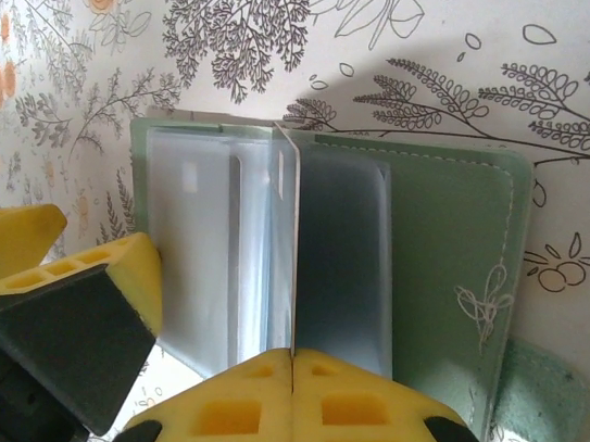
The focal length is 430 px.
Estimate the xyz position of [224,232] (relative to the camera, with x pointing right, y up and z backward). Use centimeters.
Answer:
(-2.4, -0.4, -14.5)

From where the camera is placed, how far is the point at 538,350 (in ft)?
0.305

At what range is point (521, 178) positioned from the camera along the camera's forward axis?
0.090 m

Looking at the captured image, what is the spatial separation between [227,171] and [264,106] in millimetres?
25

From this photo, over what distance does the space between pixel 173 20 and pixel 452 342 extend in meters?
0.157

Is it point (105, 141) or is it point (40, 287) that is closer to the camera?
point (40, 287)

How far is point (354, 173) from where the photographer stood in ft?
0.344

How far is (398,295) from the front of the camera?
0.111 meters

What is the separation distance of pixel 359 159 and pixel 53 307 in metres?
0.100

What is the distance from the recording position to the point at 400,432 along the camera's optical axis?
0.061 meters

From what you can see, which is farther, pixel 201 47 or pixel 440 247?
pixel 201 47

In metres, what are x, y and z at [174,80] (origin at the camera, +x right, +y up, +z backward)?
(-0.050, 0.058, -0.174)

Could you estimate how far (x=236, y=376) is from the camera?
3.06 inches

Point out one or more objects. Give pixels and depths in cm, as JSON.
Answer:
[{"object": "green strap", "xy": [545, 404], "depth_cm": 9.3}]

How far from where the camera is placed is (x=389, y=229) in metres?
0.102

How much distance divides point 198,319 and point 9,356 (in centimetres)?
6.2

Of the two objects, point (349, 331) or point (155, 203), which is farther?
point (155, 203)

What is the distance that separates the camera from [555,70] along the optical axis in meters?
0.085
